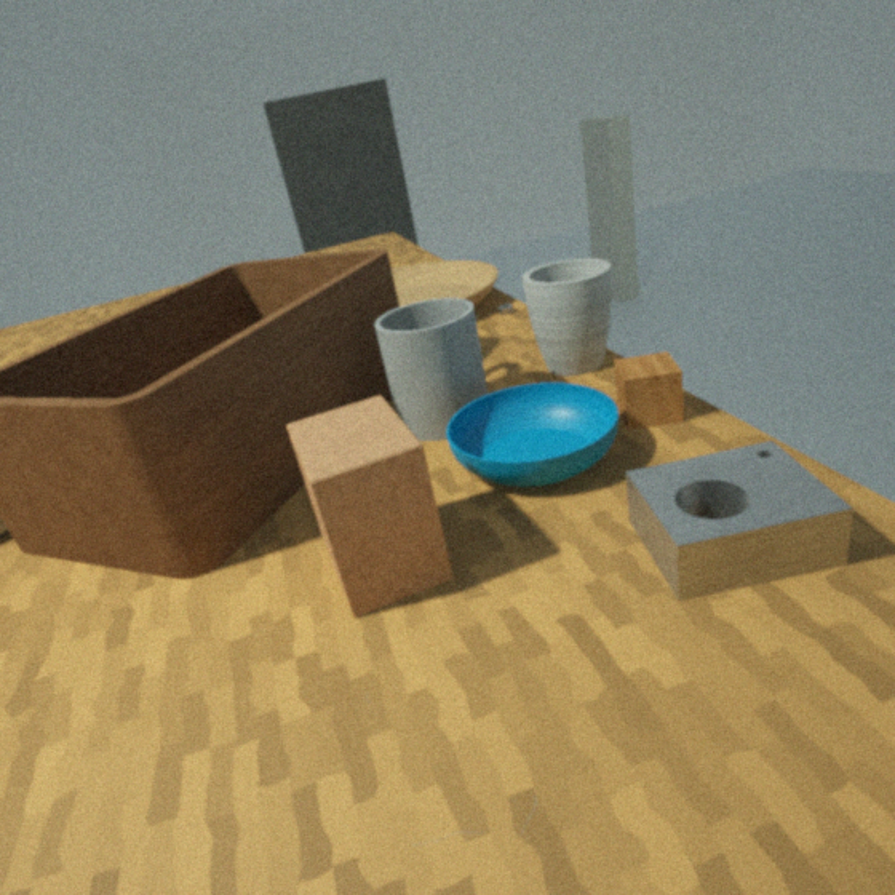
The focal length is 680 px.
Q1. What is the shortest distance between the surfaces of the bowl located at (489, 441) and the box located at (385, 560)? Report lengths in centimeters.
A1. 3.6

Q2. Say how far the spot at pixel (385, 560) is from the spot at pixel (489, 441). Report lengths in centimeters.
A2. 15.0

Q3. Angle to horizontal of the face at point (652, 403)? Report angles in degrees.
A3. 90

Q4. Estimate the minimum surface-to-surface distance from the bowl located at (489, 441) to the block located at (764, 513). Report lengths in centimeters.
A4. 3.6

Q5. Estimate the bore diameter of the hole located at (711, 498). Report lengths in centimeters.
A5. 3.1

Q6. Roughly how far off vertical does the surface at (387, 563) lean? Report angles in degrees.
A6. 0

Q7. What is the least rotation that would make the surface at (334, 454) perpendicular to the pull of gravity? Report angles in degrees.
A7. 0

